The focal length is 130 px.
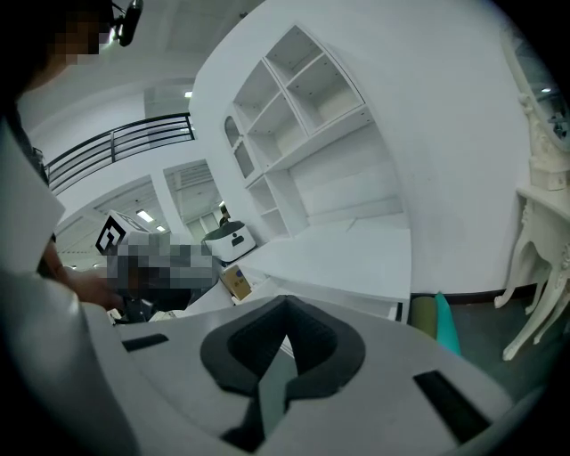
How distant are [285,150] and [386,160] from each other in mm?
698

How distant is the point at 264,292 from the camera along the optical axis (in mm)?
625

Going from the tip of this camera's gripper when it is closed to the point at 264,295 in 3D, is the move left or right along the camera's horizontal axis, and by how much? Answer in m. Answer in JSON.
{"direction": "left", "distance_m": 0.101}

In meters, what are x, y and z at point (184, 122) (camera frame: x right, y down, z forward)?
(-2.136, -2.222, 1.965)

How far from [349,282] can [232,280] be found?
110.8 cm

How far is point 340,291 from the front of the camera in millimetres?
343

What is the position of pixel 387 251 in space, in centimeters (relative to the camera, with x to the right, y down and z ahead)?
(34.4, 8.0, 39.0)

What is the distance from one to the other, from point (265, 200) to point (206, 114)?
186.1 centimetres

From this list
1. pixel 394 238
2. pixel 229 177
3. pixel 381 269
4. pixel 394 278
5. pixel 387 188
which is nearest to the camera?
pixel 394 278

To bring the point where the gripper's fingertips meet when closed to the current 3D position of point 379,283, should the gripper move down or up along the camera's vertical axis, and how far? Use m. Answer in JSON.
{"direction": "down", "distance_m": 0.091}

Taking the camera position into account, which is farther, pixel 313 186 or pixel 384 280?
pixel 313 186

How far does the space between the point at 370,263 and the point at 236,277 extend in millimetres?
1139

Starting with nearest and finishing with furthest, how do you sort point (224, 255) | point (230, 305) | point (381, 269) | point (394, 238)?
point (381, 269) → point (394, 238) → point (230, 305) → point (224, 255)

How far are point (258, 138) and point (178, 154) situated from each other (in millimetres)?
1951

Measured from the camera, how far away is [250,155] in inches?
33.92

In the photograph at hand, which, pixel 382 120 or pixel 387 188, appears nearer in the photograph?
pixel 382 120

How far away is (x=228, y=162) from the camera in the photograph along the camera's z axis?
156.4 centimetres

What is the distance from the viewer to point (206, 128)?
1648 millimetres

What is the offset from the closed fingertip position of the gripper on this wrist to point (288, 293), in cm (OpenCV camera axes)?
(1.4, 26.3, 50.4)

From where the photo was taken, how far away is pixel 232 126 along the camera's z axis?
0.882m

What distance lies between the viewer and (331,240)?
0.675 metres

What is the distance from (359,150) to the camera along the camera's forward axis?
637 mm

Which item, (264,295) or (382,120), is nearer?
(382,120)

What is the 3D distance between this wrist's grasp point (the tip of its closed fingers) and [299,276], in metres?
0.407

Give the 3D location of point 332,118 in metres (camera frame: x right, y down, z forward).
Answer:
(0.193, -0.460, 0.455)

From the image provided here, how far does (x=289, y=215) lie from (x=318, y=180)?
0.320 m

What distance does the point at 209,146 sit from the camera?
1.775m
